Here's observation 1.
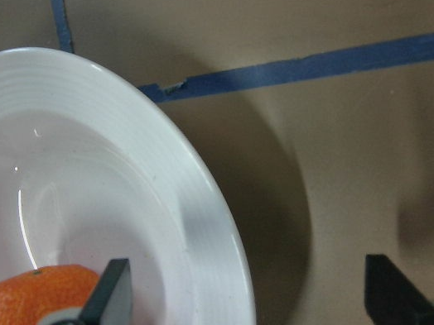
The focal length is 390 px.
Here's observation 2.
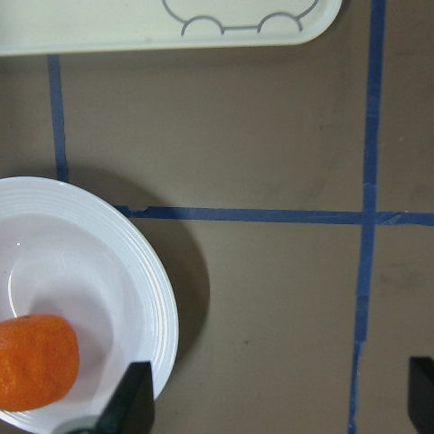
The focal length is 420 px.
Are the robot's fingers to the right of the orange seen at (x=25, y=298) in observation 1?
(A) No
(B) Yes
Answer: B
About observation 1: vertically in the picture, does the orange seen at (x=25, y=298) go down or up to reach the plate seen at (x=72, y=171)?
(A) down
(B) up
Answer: B
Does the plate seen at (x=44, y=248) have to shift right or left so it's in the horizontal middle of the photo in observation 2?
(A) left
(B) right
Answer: B
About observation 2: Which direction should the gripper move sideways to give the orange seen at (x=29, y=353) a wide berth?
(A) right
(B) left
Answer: A
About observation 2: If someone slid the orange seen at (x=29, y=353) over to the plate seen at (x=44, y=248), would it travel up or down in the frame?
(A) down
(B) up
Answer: B
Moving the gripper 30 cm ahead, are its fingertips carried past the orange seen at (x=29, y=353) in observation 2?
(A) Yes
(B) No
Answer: A
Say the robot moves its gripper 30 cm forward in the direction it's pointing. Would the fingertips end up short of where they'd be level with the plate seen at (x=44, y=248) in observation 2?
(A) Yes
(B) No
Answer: B
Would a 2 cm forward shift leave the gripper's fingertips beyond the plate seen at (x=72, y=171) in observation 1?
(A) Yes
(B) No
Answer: B
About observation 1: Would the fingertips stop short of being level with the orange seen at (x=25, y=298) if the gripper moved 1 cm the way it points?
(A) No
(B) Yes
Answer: B
